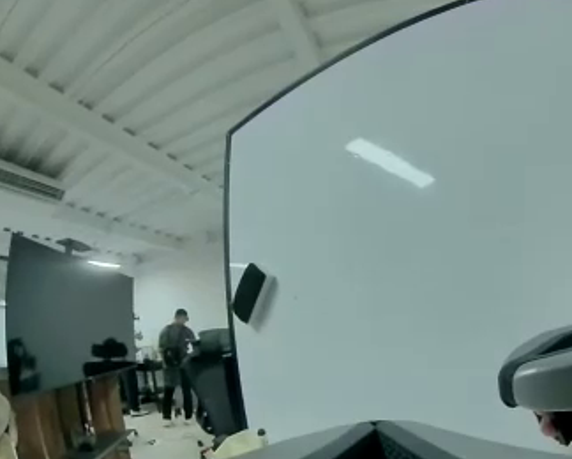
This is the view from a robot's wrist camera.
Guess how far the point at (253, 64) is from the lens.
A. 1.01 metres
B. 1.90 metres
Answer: B
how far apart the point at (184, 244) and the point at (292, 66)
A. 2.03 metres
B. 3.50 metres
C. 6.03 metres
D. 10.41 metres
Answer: B
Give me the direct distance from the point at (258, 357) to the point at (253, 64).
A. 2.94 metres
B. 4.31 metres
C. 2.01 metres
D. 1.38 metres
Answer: C
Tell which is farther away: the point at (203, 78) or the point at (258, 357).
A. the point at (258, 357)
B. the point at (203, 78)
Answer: B
